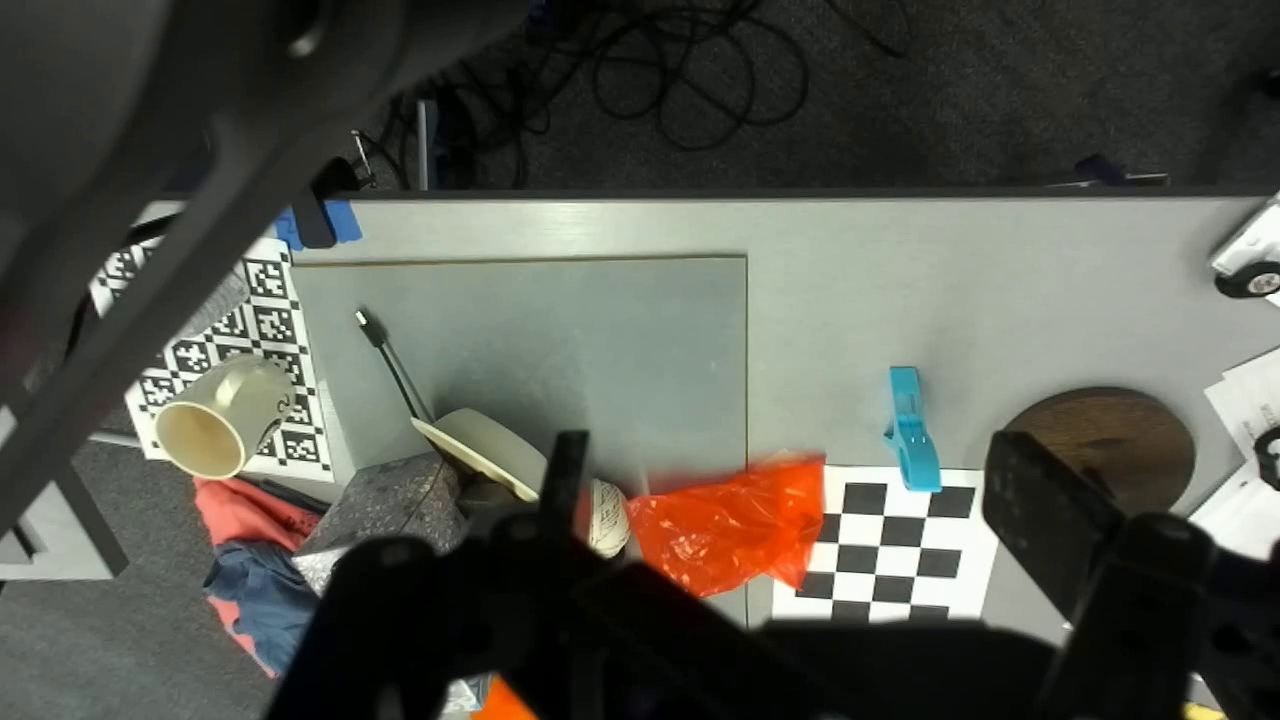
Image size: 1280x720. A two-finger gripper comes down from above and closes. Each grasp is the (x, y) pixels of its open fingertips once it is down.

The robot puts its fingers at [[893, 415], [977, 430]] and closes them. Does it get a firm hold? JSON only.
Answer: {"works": false, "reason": "misses"}

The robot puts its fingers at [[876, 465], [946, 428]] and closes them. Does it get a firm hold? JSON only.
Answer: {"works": false, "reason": "slips"}

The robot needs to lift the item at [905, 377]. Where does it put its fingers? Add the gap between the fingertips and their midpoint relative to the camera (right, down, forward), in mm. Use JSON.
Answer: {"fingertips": [[884, 479], [950, 438]], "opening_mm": 64, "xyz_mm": [226, 80, 605]}

